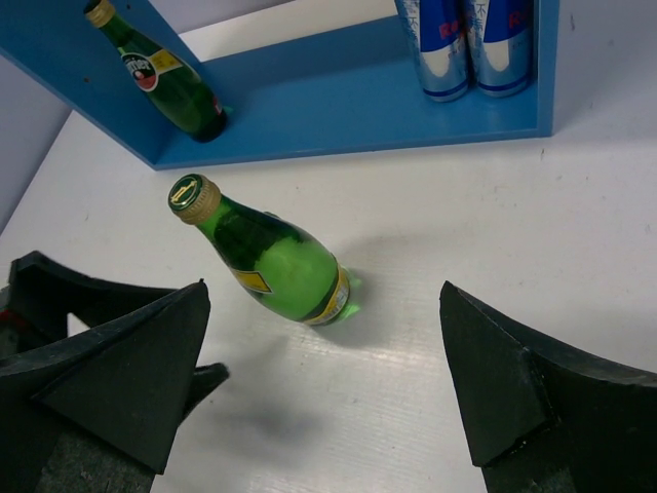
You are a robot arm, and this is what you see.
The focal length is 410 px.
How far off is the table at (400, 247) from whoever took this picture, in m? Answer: 0.366 metres
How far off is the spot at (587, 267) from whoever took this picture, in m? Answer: 0.296 metres
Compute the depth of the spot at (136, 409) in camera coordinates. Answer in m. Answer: 0.098 metres
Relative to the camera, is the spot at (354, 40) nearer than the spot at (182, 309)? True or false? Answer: false
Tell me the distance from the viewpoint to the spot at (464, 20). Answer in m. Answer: 0.329 metres
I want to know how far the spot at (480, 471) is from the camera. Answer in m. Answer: 0.107 metres
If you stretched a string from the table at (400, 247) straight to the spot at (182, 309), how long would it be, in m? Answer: 0.263 metres
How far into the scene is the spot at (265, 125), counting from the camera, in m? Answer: 0.507 metres
